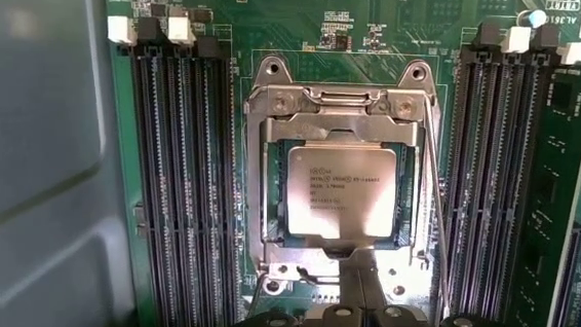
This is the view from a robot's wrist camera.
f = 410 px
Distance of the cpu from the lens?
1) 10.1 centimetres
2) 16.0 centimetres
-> 2
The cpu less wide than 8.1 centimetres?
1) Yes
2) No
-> 1
